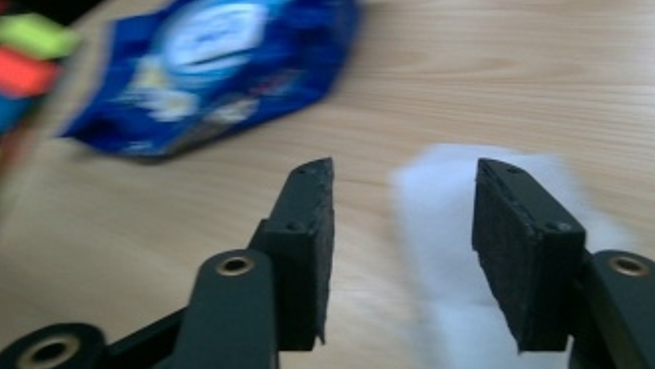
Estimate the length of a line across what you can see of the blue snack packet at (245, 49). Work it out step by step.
Physical size ≈ 18.9 cm
Opposite edges: (86, 106), (358, 10)
Apparent size = sqrt((358 - 86)^2 + (106 - 10)^2) = 288 px
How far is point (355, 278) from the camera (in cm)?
17.5
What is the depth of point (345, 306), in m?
0.17
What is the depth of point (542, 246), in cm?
7.1
